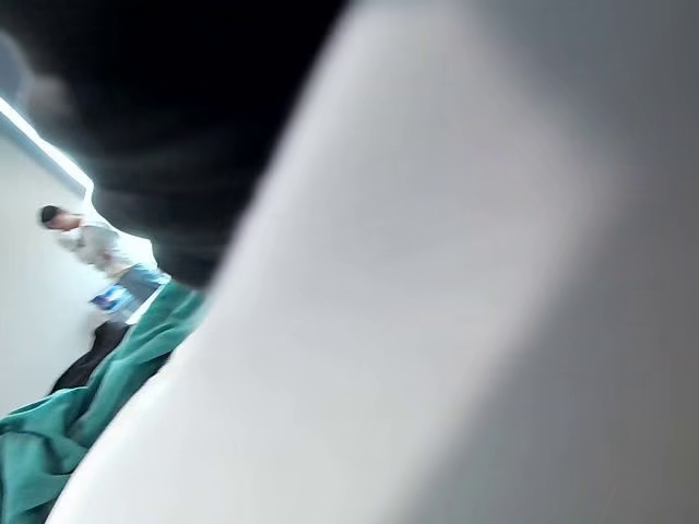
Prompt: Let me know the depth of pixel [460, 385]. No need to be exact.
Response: About 6 cm.

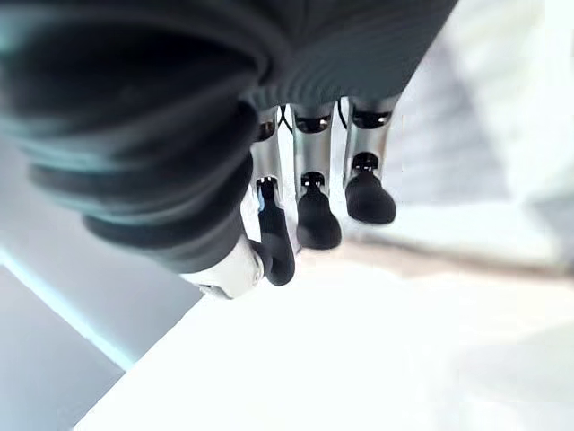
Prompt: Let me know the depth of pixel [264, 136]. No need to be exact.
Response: About 14 cm.

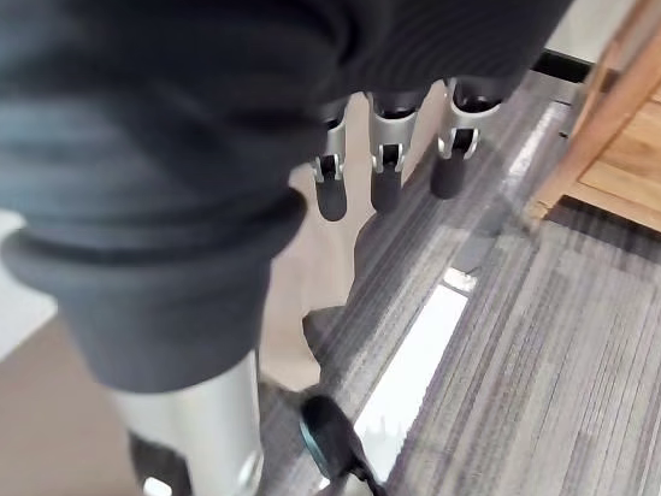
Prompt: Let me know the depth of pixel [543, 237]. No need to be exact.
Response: About 73 cm.

